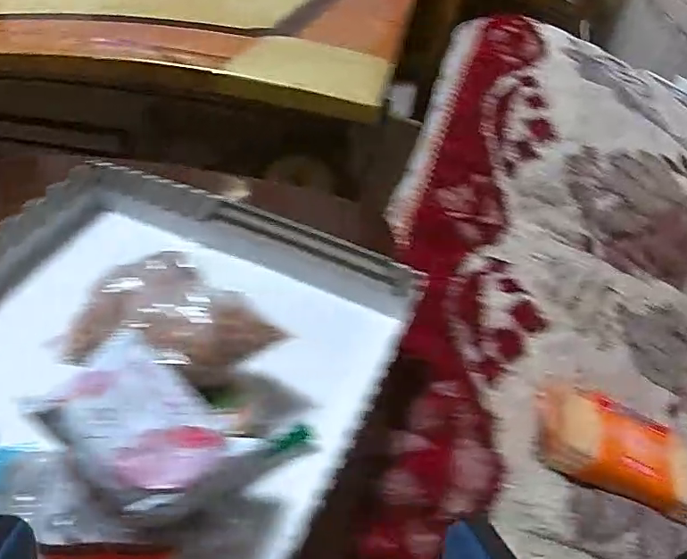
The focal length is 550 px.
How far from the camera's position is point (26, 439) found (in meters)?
0.21

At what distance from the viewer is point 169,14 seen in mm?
672

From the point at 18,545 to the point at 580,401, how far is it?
28.7cm

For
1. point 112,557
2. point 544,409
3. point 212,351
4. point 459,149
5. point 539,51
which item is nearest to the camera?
point 112,557

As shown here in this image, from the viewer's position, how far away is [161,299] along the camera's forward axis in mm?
226

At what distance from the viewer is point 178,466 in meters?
0.16

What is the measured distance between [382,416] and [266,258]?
0.11 m

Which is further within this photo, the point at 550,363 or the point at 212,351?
the point at 550,363

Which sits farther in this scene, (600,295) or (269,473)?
(600,295)

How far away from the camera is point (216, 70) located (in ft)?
1.73

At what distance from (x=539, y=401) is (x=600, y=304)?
13.6cm

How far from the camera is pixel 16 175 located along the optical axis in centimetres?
37.6

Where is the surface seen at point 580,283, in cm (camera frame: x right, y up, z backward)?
(19.0, 0.3, -41.0)

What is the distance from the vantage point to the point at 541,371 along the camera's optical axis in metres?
0.33

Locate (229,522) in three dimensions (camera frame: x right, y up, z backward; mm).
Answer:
(-45, -100, -206)

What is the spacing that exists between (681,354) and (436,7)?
4.090 feet

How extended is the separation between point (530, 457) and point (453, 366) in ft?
0.24

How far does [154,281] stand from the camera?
239mm

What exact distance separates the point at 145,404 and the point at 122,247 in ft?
0.57

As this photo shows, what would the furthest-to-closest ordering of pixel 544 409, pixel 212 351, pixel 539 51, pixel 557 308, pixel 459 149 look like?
pixel 539 51, pixel 459 149, pixel 557 308, pixel 544 409, pixel 212 351

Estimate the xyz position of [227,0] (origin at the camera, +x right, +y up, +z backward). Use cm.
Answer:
(-15.8, 44.1, -76.6)

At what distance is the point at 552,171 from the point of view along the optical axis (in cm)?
48.9

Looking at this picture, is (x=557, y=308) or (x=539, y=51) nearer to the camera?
(x=557, y=308)
